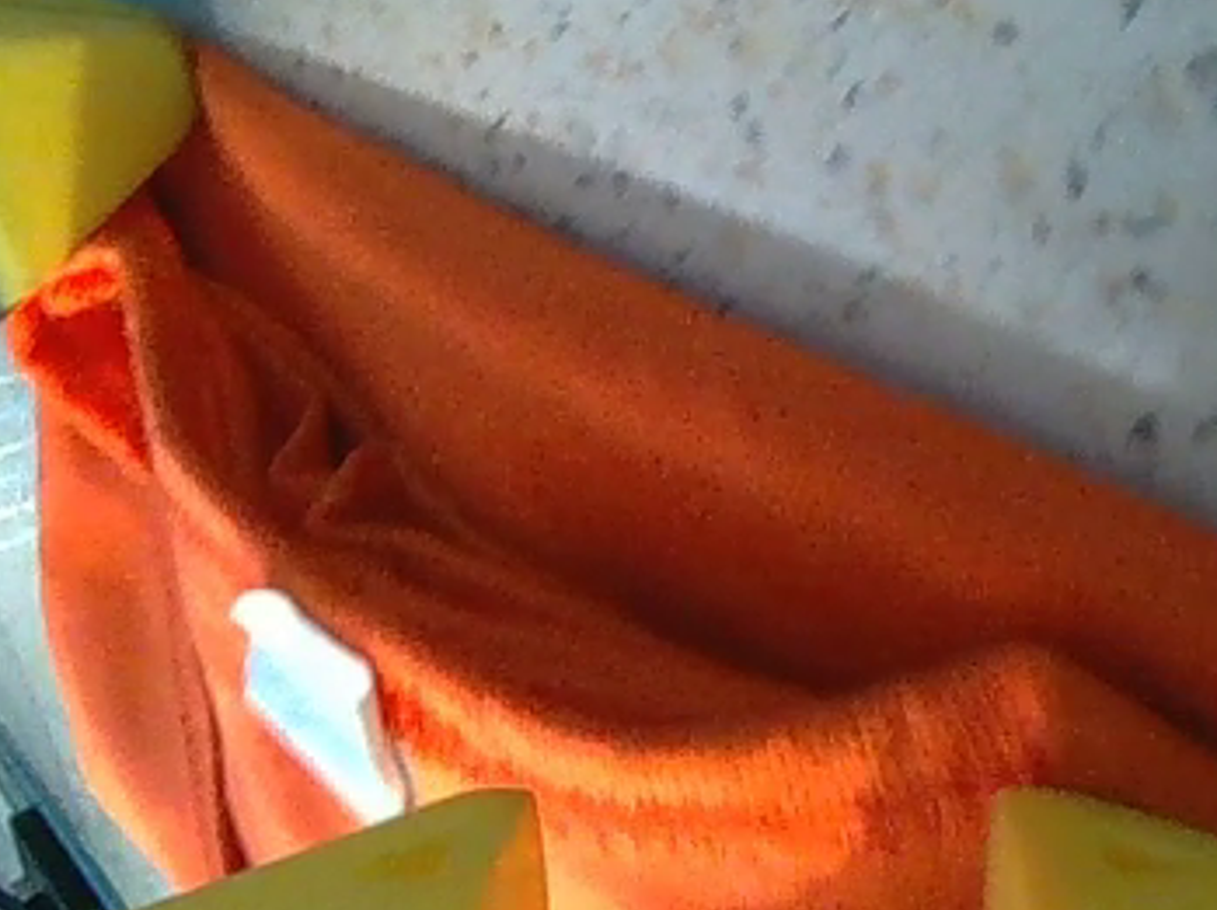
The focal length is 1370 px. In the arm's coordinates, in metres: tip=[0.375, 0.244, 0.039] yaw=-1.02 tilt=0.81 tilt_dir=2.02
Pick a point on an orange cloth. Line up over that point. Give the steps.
Orange cloth: pixel (681, 580)
Where the gripper would land: (890, 771)
Error right in the image ≈ -0.031 m
Error up in the image ≈ -0.001 m
Image right, in the arm's axes = (cos(yaw), sin(yaw)) = (cos(-1.02), sin(-1.02)) = (0.523, -0.852)
Image up, in the arm's axes = (-sin(yaw), cos(yaw)) = (0.852, 0.523)
Move = error right * image right + error up * image up = -0.031 * (0.523, -0.852) + (-0.001) * (0.852, 0.523) = (-0.017, 0.026) m
Target = tip + move = (0.375, 0.244) + (-0.017, 0.026) = (0.358, 0.270) m
Distance to move = sqrt((-0.017)^2 + 0.026^2) = 0.031 m
Lined up already (within 0.02 m)? 0.031 >= 0.02, so no
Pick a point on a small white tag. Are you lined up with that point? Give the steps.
Small white tag: pixel (308, 685)
Where the gripper would land: (890, 771)
Error right in the image ≈ -0.074 m
Error up in the image ≈ -0.025 m (as if seen from straight overhead; perspective puts the point's pixel above the landing spot)
Image right, in the arm's axes = (cos(yaw), sin(yaw)) = (cos(-1.02), sin(-1.02)) = (0.523, -0.852)
Image up, in the arm's axes = (-sin(yaw), cos(yaw)) = (0.852, 0.523)
Move = error right * image right + error up * image up = -0.074 * (0.523, -0.852) + (-0.025) * (0.852, 0.523) = (-0.060, 0.050) m
Target = tip + move = (0.375, 0.244) + (-0.060, 0.050) = (0.315, 0.294) m
Distance to move = sqrt((-0.060)^2 + 0.050^2) = 0.078 m
Lined up (within 0.02 m)? 0.078 >= 0.02, so no
